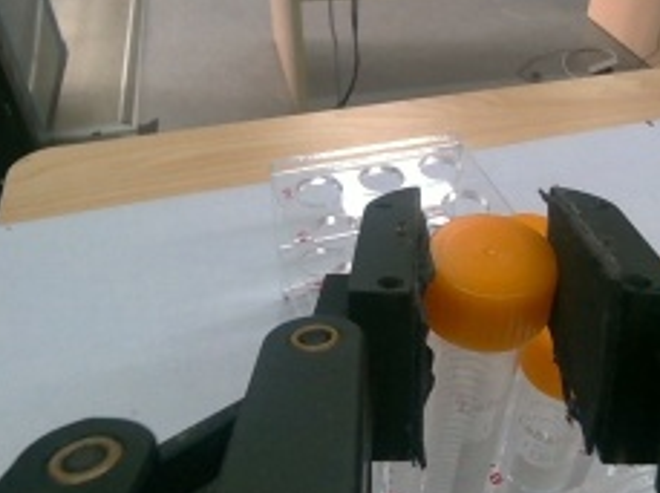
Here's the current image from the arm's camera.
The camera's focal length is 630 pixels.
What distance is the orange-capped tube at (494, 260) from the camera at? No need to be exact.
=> 10cm, roughly.
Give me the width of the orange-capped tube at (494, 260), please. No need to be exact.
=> roughly 2cm
